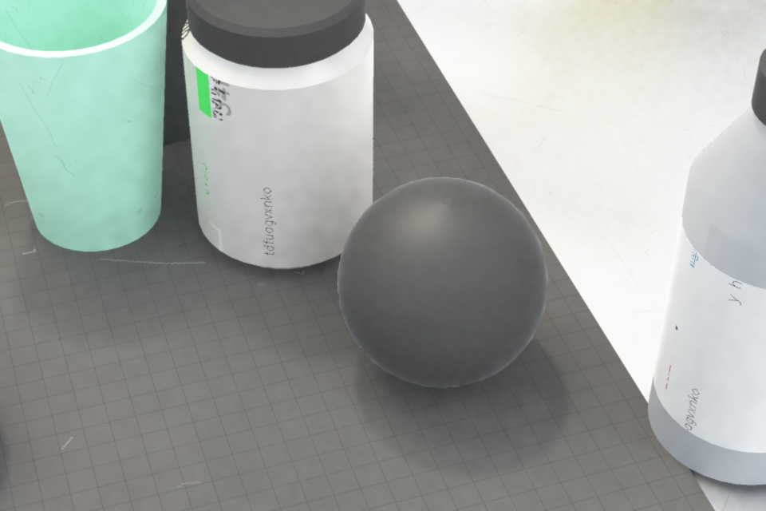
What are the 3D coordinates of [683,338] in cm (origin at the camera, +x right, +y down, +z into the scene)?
(8.8, 2.4, 45.7)

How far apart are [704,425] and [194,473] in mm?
156

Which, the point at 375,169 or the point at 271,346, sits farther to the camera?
the point at 375,169

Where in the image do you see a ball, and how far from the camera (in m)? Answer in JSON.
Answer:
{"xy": [442, 282], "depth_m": 0.462}

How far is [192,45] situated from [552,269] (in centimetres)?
14.9

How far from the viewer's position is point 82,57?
19.29 inches

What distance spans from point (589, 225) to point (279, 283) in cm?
11.7

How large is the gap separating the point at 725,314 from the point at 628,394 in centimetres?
7.6

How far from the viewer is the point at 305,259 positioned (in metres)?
0.540

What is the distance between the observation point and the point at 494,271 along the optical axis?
0.466 metres

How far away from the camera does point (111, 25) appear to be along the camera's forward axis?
54.9cm

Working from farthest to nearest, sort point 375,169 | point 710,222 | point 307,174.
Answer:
point 375,169 > point 307,174 > point 710,222

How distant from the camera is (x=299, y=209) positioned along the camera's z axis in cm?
52.4

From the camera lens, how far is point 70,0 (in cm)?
54.5

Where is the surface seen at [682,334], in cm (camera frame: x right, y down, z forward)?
(8.8, 2.3, 45.7)

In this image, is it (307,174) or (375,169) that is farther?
(375,169)

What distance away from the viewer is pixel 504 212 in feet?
1.569

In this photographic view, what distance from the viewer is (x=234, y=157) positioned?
0.513m
